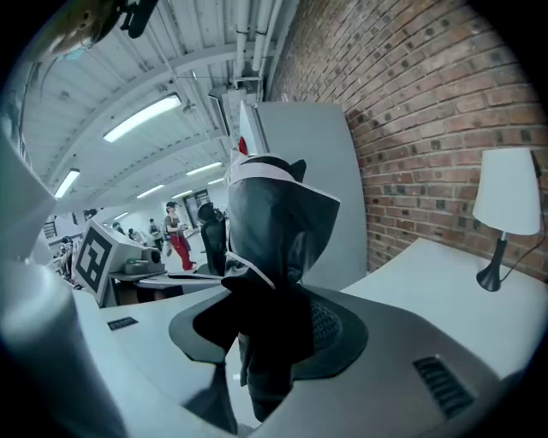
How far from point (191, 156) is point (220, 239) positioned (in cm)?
293.8

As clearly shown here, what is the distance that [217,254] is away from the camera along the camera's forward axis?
3.644 ft

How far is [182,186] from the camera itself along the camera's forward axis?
3.058 m

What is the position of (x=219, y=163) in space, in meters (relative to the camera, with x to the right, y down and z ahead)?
(-1.363, -1.423, 3.087)

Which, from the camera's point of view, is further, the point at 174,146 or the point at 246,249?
the point at 174,146

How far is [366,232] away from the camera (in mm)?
751

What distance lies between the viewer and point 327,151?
0.558 m

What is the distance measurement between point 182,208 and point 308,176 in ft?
11.999

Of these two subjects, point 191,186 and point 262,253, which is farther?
point 191,186

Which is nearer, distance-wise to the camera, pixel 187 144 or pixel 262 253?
pixel 262 253

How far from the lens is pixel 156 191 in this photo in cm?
289.3

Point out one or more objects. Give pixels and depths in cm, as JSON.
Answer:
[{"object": "folded umbrella", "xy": [276, 218], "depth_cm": 8.1}]

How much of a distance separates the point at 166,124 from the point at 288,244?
9.674ft

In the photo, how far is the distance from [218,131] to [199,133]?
1.465 feet

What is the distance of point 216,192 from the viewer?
127.94 inches

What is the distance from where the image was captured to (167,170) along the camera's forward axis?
2.795 metres

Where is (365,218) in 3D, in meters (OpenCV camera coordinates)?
(0.551, 0.002, 0.664)

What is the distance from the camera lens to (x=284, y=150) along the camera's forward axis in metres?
0.518
